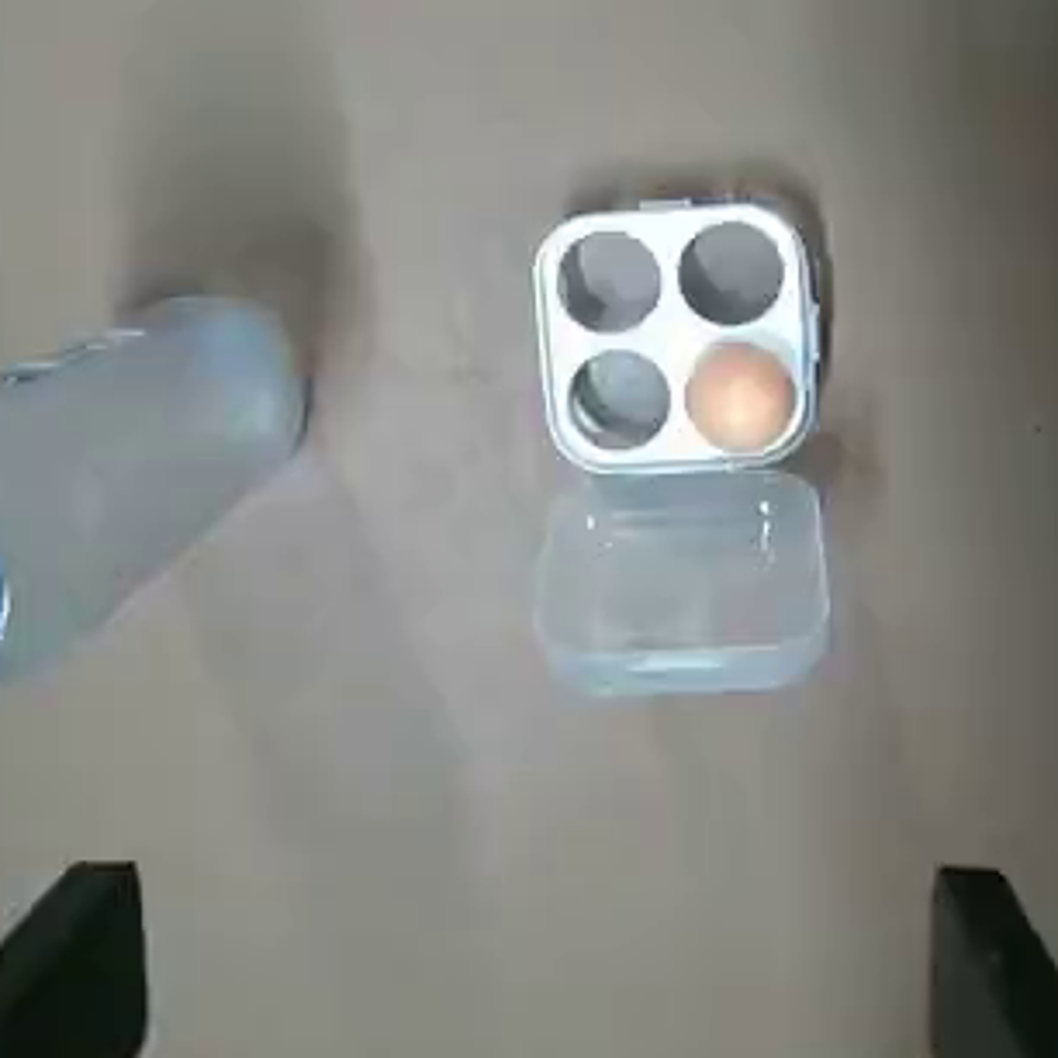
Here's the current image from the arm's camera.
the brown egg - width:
4.2 centimeters
